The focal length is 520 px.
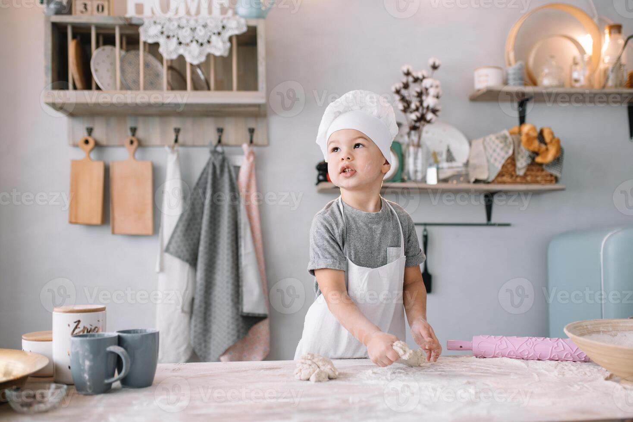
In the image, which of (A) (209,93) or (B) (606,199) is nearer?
(A) (209,93)

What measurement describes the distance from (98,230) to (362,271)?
1378mm

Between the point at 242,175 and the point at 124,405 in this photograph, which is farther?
the point at 242,175

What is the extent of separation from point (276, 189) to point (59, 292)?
94 centimetres

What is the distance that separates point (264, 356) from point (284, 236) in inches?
19.0

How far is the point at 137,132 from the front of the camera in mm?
2070

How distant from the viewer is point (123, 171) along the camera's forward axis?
204 centimetres

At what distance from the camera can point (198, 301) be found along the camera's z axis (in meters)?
1.94

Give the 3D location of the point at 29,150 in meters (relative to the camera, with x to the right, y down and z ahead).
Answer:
(-1.13, -0.24, 2.04)

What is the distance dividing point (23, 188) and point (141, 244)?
51cm

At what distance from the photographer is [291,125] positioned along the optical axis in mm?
2141

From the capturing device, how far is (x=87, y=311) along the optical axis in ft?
2.56

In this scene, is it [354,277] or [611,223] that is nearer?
[354,277]

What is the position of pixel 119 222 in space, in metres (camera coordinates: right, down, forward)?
(-0.77, 0.04, 2.03)

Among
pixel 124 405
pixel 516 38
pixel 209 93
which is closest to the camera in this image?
pixel 124 405

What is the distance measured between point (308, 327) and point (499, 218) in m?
1.37

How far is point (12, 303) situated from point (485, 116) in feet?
6.77

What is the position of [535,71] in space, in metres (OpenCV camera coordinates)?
(0.93, -0.59, 2.20)

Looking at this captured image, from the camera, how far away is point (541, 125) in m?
2.26

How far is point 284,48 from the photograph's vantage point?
2150 millimetres

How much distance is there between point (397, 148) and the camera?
2043mm

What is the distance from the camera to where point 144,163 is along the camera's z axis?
2.04m

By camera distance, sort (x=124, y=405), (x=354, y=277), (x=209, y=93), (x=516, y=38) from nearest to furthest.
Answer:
(x=124, y=405), (x=354, y=277), (x=209, y=93), (x=516, y=38)
